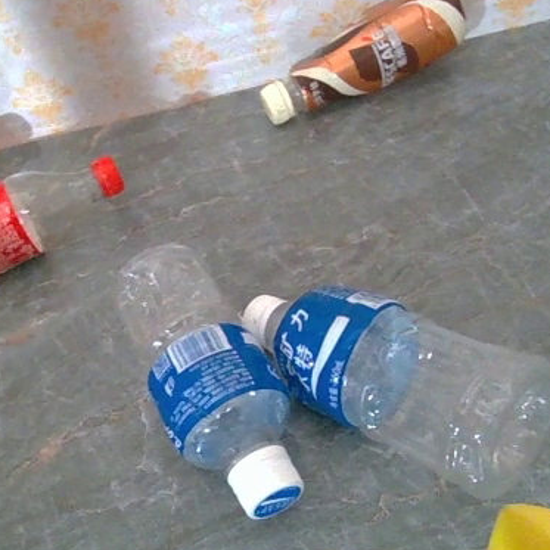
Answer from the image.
Which side, left or right, should the arm veer to avoid clipping the red cap at pixel (103,168)?
Answer: Right
If the arm on the image's left takes whichever of the two is further left, which does it take, the red cap at pixel (103,168) or the blue-labelled bottle at pixel (216,387)?
Answer: The red cap
Subtracting the camera distance of the red cap at pixel (103,168) from that of the blue-labelled bottle at pixel (216,387), is the result positive or negative?
Answer: Negative
Does `assert z(the blue-labelled bottle at pixel (216,387)) >= z(the red cap at pixel (103,168))` pass, with z the distance along the camera's optical axis?
Answer: No
